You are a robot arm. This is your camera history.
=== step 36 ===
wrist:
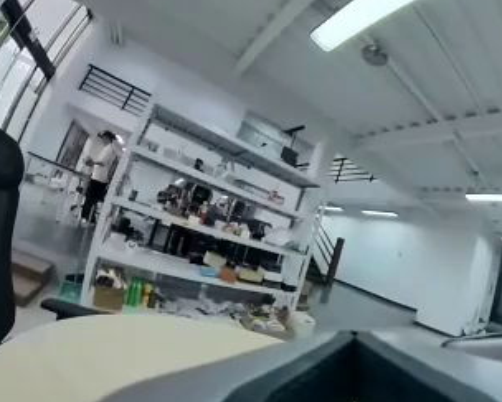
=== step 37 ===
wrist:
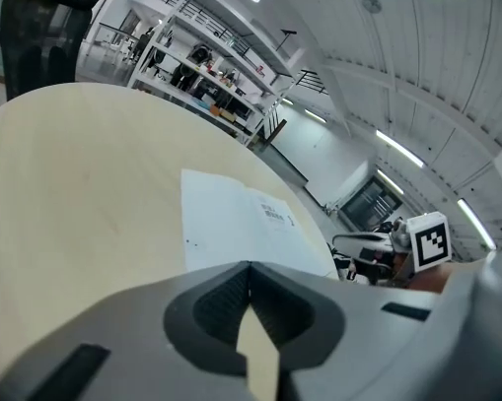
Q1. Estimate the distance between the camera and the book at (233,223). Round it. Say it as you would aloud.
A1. twenty-seven centimetres

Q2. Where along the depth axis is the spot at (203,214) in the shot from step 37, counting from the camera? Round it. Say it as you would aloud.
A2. twenty-four centimetres

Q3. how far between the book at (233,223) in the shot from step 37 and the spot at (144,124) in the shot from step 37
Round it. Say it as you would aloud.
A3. thirty-four centimetres

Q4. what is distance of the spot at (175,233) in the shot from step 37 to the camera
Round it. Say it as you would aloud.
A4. eighteen centimetres

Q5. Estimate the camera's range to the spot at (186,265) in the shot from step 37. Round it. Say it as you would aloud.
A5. sixteen centimetres

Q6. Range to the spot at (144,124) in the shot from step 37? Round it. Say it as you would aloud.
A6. thirty-one centimetres

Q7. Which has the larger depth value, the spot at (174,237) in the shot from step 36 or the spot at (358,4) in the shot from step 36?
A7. the spot at (174,237) in the shot from step 36

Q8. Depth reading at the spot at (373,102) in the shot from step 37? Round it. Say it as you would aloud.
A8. two hundred twenty-six centimetres

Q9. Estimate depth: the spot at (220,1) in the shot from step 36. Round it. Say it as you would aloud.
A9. two hundred eight centimetres

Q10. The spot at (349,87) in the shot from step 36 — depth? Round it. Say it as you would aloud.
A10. two hundred forty-six centimetres

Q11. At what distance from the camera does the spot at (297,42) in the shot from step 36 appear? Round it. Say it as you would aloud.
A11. two hundred eighteen centimetres

